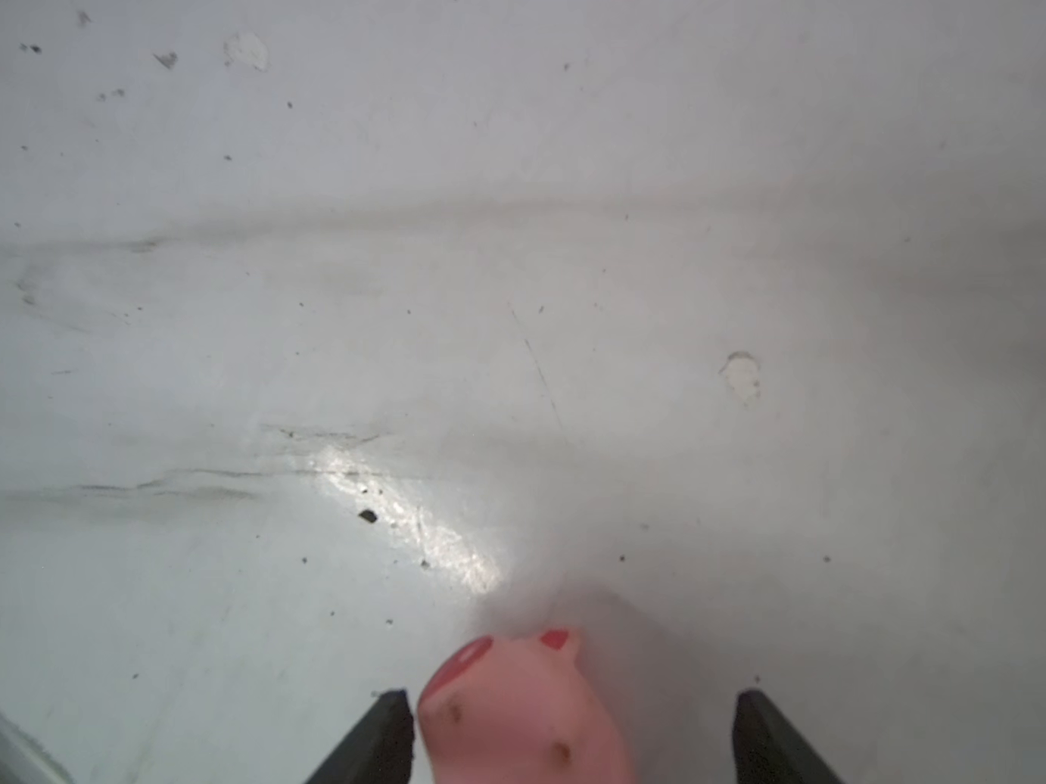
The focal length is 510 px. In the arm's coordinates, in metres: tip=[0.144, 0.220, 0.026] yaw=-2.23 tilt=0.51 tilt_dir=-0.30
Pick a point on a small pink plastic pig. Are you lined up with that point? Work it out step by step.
Small pink plastic pig: at (523, 739)
Going straight down, the gripper lands at: (562, 718)
Gap right in the image ≈ -0.004 m
Gap up in the image ≈ 0.003 m
Image right, in the arm's axes = (cos(yaw), sin(yaw)) = (cos(-2.23), sin(-2.23)) = (-0.612, -0.790)
Image up, in the arm's axes = (-sin(yaw), cos(yaw)) = (0.790, -0.612)
Move = gap right · image right + gap up · image up = -0.004 · (-0.612, -0.790) + 0.003 · (0.790, -0.612) = (0.005, 0.001) m
New position = tip + move = (0.144, 0.220) + (0.005, 0.001) = (0.149, 0.221) m
Distance to move = √(0.005² + 0.001²) = 0.005 m
Lined up (within 0.02 m)? 0.005 < 0.02, so yes
